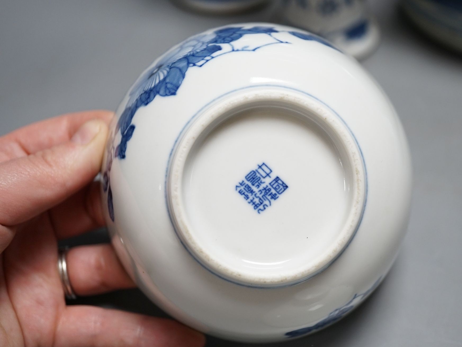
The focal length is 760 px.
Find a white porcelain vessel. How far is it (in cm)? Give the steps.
Position in the image: (256, 182)
Edges: (230, 25), (285, 338)
Size in pixels = √((285 − 230)² + (338 − 25)²) = 318 px
Real size ≈ 11.2 cm
Depth = focal length × real size ÷ size in pixels = 760 × 11.2 ÷ 318 = 26.8 cm
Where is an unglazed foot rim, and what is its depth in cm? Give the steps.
Position in the image: (207, 127)
Edges: (233, 281), (295, 91)
Size in pixels = √((295 − 233)² + (281 − 91)²) = 200 px
Real size ≈ 6.8 cm
Depth = focal length × real size ÷ size in pixels = 760 × 6.8 ÷ 200 = 25.8 cm
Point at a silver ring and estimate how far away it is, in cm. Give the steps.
Position in the image: (65, 274)
Edges: (61, 248), (69, 298)
Size in pixels = √((69 − 61)² + (298 − 248)²) = 51 px
Real size ≈ 2.2 cm
Depth = focal length × real size ÷ size in pixels = 760 × 2.2 ÷ 51 = 32.8 cm
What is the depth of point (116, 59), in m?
0.448
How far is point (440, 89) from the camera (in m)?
0.429
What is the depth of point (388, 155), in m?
0.277
